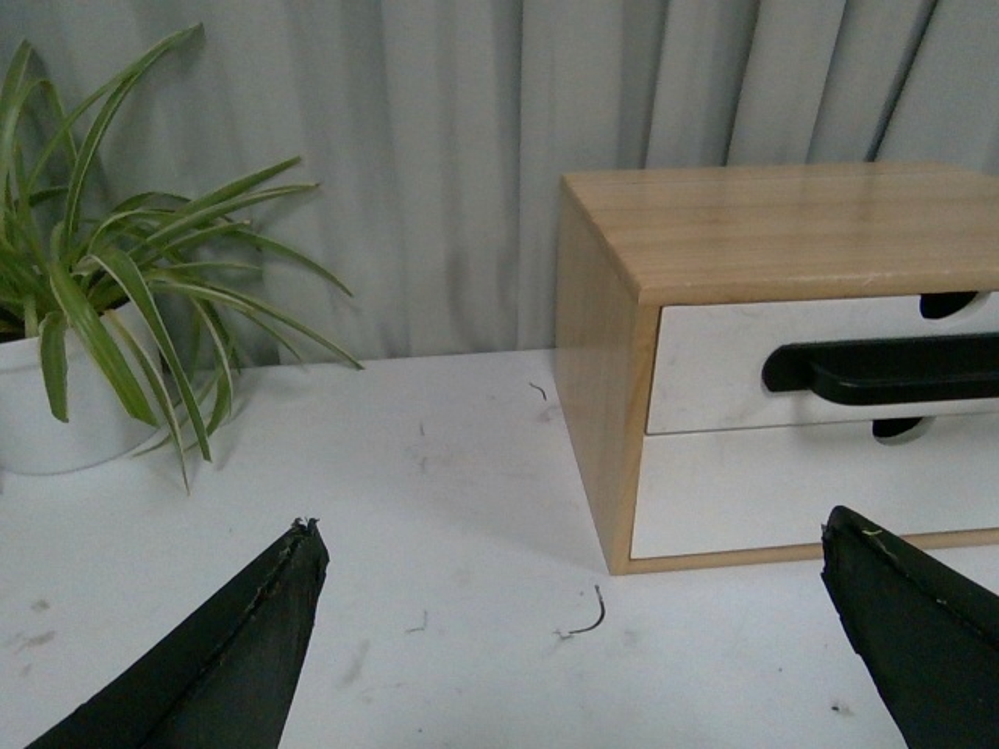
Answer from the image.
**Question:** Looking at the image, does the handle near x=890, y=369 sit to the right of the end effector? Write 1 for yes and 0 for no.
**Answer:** 1

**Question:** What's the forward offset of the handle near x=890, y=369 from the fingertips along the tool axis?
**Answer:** Around 20.4 centimeters forward.

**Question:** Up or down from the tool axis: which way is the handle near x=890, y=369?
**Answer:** Go down.

